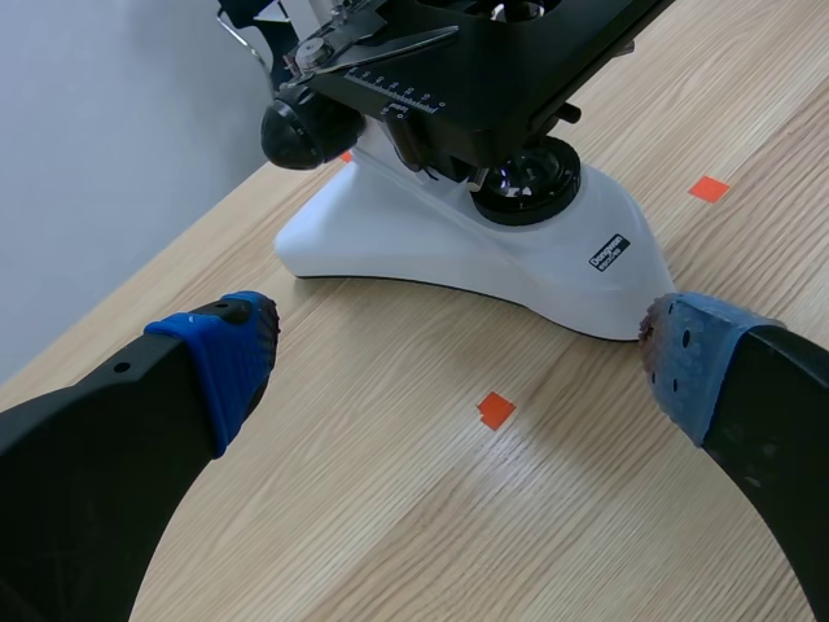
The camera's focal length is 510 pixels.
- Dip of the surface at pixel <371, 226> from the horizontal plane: 28°
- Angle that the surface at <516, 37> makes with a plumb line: 85°
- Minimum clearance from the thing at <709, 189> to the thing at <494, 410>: 7.7 inches
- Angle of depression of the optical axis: 51°
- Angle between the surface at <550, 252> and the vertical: 62°
